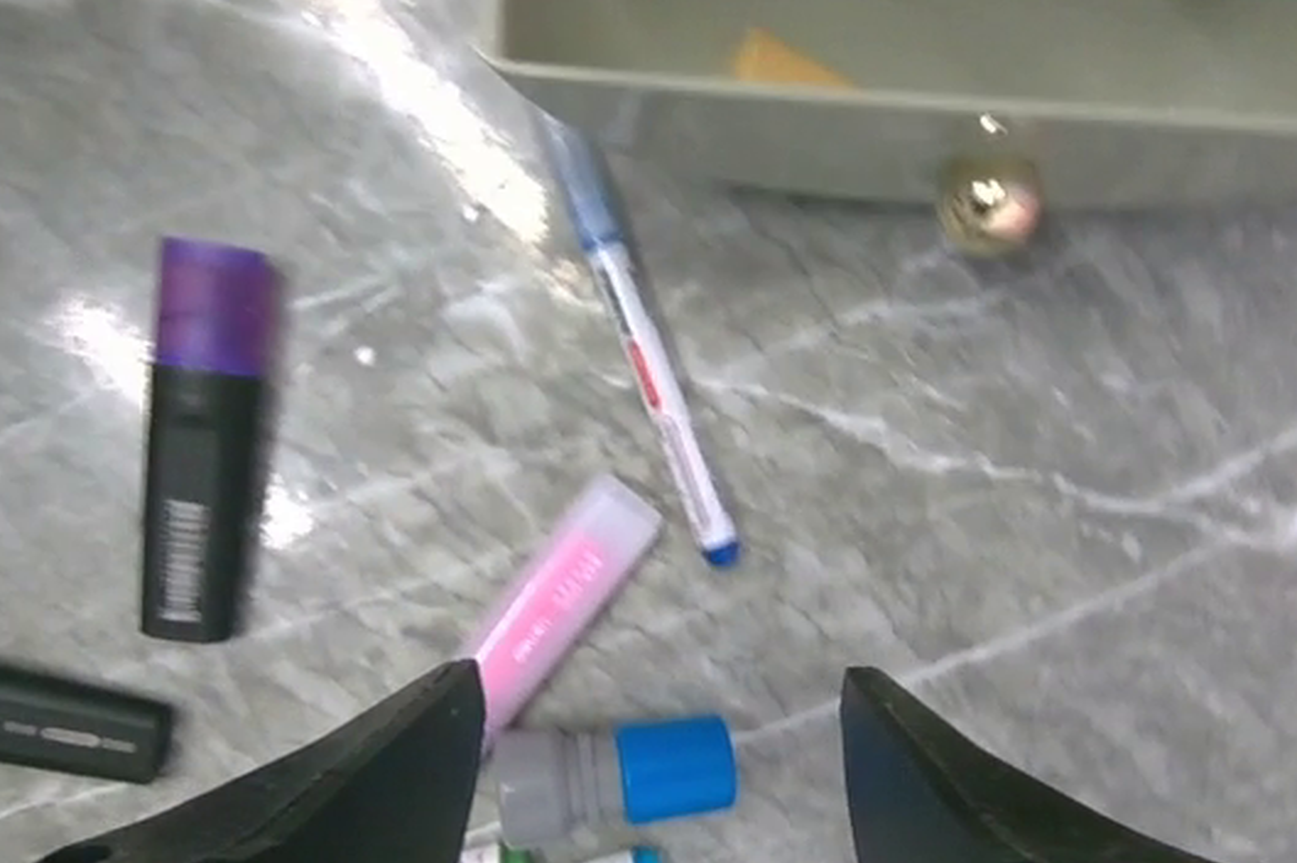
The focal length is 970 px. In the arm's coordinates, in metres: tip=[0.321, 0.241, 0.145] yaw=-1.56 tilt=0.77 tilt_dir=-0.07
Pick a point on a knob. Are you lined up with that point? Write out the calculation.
Knob: pixel (989, 194)
Going straight down, the gripper lands at: (641, 582)
Offset right in the image: about 0.075 m
Offset up in the image: about 0.093 m
Image right, in the arm's axes = (cos(yaw), sin(yaw)) = (cos(-1.56), sin(-1.56)) = (0.011, -1.000)
Image up, in the arm's axes = (-sin(yaw), cos(yaw)) = (1.000, 0.011)
Move = offset right * image right + offset up * image up = 0.075 * (0.011, -1.000) + 0.093 * (1.000, 0.011) = (0.094, -0.074) m
Target = tip + move = (0.321, 0.241) + (0.094, -0.074) = (0.415, 0.167) m
Length of the move = sqrt(0.094^2 + (-0.074)^2) = 0.120 m
Lined up (within 0.02 m)? 0.120 >= 0.02, so no
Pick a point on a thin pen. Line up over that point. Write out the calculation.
Thin pen: pixel (648, 364)
Going straight down, the gripper lands at: (641, 582)
Offset right in the image: about 0.002 m
Offset up in the image: about 0.061 m
Image right, in the arm's axes = (cos(yaw), sin(yaw)) = (cos(-1.56), sin(-1.56)) = (0.011, -1.000)
Image up, in the arm's axes = (-sin(yaw), cos(yaw)) = (1.000, 0.011)
Move = offset right * image right + offset up * image up = 0.002 * (0.011, -1.000) + 0.061 * (1.000, 0.011) = (0.061, -0.001) m
Target = tip + move = (0.321, 0.241) + (0.061, -0.001) = (0.382, 0.240) m
Length of the move = sqrt(0.061^2 + (-0.001)^2) = 0.061 m
Lined up before the move (within 0.02 m)? 0.061 >= 0.02, so no
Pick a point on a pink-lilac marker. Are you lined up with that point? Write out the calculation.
Pink-lilac marker: pixel (560, 596)
Going straight down, the gripper lands at: (641, 582)
Offset right in the image: about -0.023 m
Offset up in the image: about -0.002 m
Image right, in the arm's axes = (cos(yaw), sin(yaw)) = (cos(-1.56), sin(-1.56)) = (0.011, -1.000)
Image up, in the arm's axes = (-sin(yaw), cos(yaw)) = (1.000, 0.011)
Move = offset right * image right + offset up * image up = -0.023 * (0.011, -1.000) + (-0.002) * (1.000, 0.011) = (-0.002, 0.023) m
Target = tip + move = (0.321, 0.241) + (-0.002, 0.023) = (0.319, 0.264) m
Length of the move = sqrt((-0.002)^2 + 0.023^2) = 0.023 m
Lined up (within 0.02 m)? 0.023 >= 0.02, so no
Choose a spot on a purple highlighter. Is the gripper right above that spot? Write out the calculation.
Purple highlighter: pixel (207, 474)
Going straight down, the gripper lands at: (641, 582)
Offset right in the image: about -0.114 m
Offset up in the image: about 0.032 m
Image right, in the arm's axes = (cos(yaw), sin(yaw)) = (cos(-1.56), sin(-1.56)) = (0.011, -1.000)
Image up, in the arm's axes = (-sin(yaw), cos(yaw)) = (1.000, 0.011)
Move = offset right * image right + offset up * image up = -0.114 * (0.011, -1.000) + 0.032 * (1.000, 0.011) = (0.031, 0.114) m
Target = tip + move = (0.321, 0.241) + (0.031, 0.114) = (0.352, 0.355) m
Length of the move = sqrt(0.031^2 + 0.114^2) = 0.118 m
Lined up (within 0.02 m)? 0.118 >= 0.02, so no
